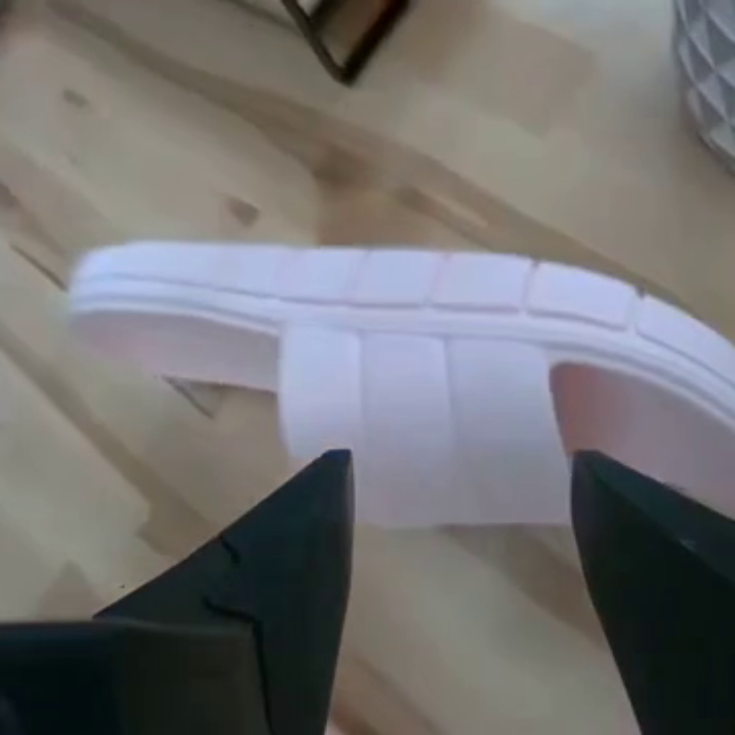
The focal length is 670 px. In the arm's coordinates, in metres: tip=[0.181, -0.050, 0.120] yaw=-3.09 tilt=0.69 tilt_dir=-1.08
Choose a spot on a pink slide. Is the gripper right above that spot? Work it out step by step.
Pink slide: pixel (462, 364)
Spot straight below the gripper: (540, 496)
Error right in the picture: about -0.013 m
Error up in the picture: about 0.030 m
Picture right, in the arm's axes = (cos(yaw), sin(yaw)) = (cos(-3.09), sin(-3.09)) = (-0.999, -0.052)
Picture up, in the arm's axes = (-sin(yaw), cos(yaw)) = (0.052, -0.999)
Move = error right * picture right + error up * picture up = -0.013 * (-0.999, -0.052) + 0.030 * (0.052, -0.999) = (0.015, -0.029) m
Target = tip + move = (0.181, -0.050) + (0.015, -0.029) = (0.196, -0.079) m
Length of the move = sqrt(0.015^2 + (-0.029)^2) = 0.033 m
Lined up (within 0.02 m)? 0.033 >= 0.02, so no
